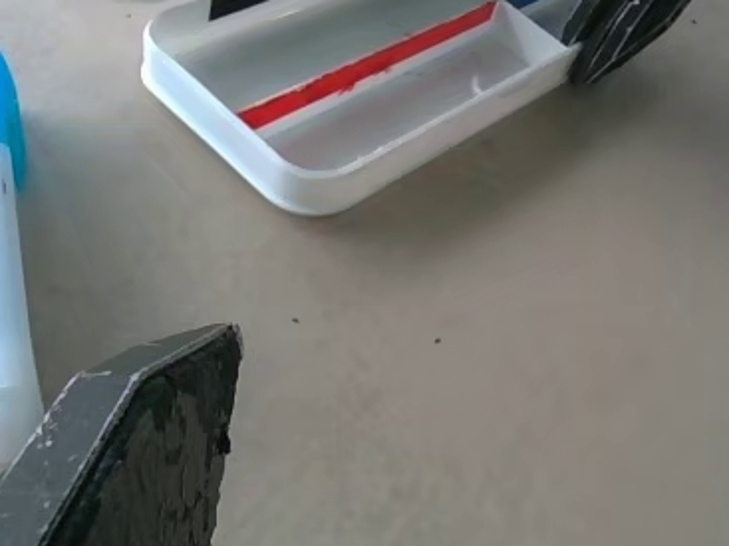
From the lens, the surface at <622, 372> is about 21 cm away.
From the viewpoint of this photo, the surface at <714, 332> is 23 cm away.
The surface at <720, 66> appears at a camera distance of 33 cm.
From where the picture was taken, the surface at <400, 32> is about 29 cm away.
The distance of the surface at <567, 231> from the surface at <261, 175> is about 9 cm.
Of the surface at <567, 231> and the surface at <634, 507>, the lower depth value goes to the surface at <634, 507>.
